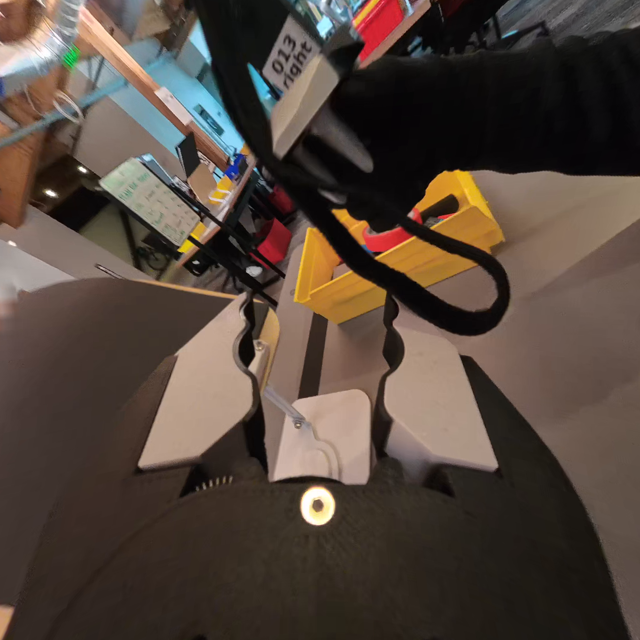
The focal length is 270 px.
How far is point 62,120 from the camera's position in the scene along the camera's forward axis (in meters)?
4.869

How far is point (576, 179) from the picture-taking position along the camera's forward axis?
1.107 ft

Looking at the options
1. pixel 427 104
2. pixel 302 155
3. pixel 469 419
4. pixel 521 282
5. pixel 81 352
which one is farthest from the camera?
pixel 521 282

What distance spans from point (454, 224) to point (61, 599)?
0.368m

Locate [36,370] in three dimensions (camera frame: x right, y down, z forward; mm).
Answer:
(-298, 53, 283)

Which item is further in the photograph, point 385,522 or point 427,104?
point 427,104

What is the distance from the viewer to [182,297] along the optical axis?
336 millimetres

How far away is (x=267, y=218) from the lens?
3.233 m

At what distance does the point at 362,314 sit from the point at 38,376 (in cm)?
42.0

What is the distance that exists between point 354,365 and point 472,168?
0.951ft

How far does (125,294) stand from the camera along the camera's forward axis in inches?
13.14

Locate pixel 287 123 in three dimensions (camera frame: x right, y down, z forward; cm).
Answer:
(-1.4, -8.6, 11.7)

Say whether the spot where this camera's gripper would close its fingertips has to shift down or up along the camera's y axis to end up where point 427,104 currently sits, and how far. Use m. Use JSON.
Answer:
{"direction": "up", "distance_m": 0.141}

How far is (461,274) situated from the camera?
0.378 m

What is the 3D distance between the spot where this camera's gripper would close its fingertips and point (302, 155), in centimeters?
8.8

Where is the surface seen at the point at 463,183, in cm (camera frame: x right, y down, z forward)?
(21.2, -20.1, 39.6)

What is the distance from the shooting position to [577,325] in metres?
0.259

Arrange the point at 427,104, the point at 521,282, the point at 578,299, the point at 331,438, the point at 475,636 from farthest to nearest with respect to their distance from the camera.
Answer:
the point at 331,438 → the point at 521,282 → the point at 578,299 → the point at 427,104 → the point at 475,636

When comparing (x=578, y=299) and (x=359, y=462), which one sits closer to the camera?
(x=578, y=299)

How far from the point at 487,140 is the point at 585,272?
0.181 meters

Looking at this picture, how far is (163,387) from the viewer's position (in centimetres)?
7.8

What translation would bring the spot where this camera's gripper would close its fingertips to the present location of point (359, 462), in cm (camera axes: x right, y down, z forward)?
(4.9, 19.0, 17.9)

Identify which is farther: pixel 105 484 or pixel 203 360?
pixel 203 360

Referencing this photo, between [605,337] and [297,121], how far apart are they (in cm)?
31.0

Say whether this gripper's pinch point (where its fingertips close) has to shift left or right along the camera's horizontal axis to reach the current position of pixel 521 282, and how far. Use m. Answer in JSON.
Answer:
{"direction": "right", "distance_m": 0.237}

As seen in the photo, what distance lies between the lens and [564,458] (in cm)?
21.9

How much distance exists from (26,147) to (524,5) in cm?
651.8
